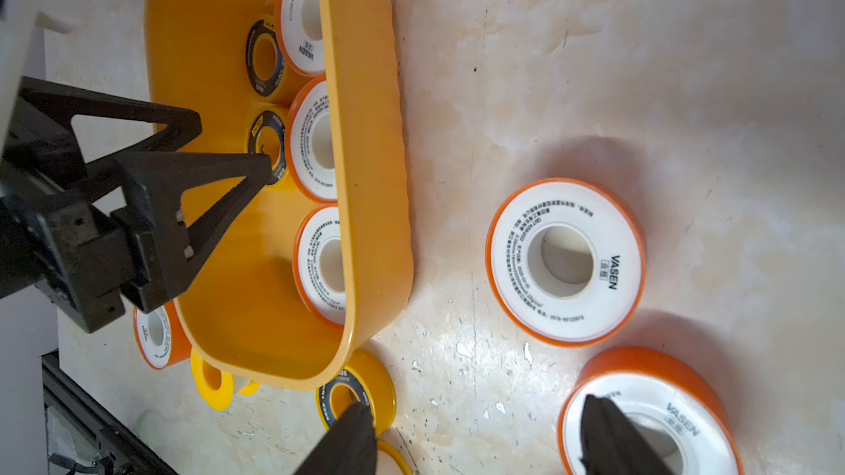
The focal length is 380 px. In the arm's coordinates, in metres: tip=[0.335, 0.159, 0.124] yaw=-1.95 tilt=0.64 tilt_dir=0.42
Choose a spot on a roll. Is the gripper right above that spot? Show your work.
Roll: pixel (566, 244)
Going straight down, the gripper lands at: (573, 317)
Error right in the image ~ -0.009 m
Error up in the image ~ 0.028 m
Image right, in the arm's axes = (cos(yaw), sin(yaw)) = (cos(-1.95), sin(-1.95)) = (-0.370, -0.929)
Image up, in the arm's axes = (-sin(yaw), cos(yaw)) = (0.929, -0.370)
Move = error right * image right + error up * image up = -0.009 * (-0.370, -0.929) + 0.028 * (0.929, -0.370) = (0.029, -0.002) m
Target = tip + move = (0.335, 0.159) + (0.029, -0.002) = (0.364, 0.157) m
Length of the move = sqrt(0.029**2 + (-0.002)**2) = 0.029 m
Lined up (within 0.02 m)? 0.029 >= 0.02, so no
